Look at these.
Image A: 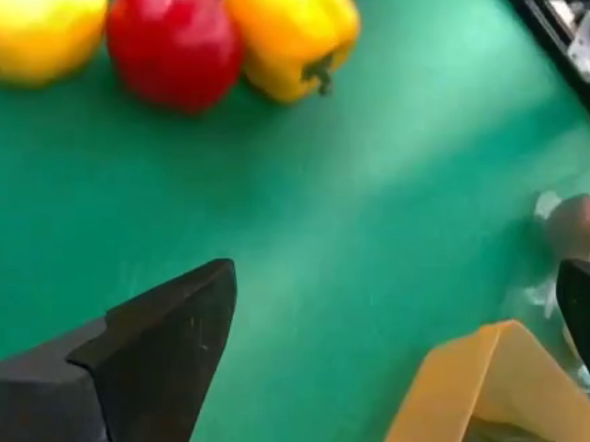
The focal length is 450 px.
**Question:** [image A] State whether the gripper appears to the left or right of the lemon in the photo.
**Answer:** Right.

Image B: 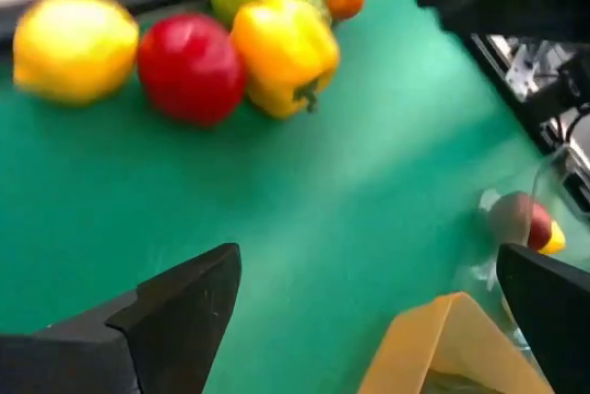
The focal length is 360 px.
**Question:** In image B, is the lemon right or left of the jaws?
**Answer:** Left.

